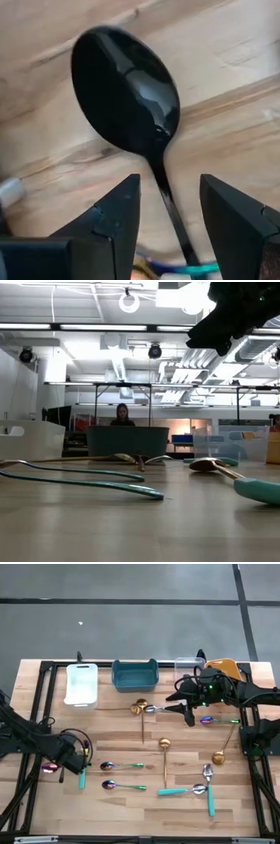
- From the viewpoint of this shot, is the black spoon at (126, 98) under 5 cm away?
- nope
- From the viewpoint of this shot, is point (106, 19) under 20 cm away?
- yep
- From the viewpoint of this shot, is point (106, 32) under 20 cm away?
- yep
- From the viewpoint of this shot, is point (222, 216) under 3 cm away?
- nope
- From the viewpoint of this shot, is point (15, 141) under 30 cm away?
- yep
